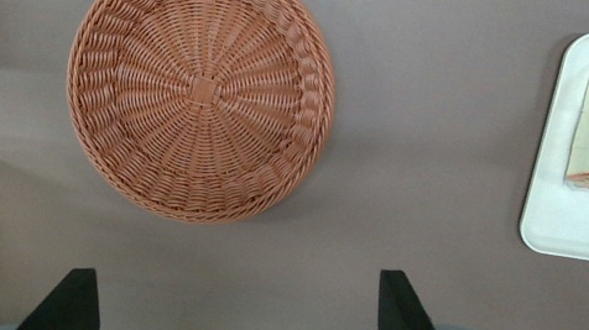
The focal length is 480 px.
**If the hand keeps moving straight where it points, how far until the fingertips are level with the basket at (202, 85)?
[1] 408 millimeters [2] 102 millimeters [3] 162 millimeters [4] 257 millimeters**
1

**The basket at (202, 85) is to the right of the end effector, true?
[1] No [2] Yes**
1

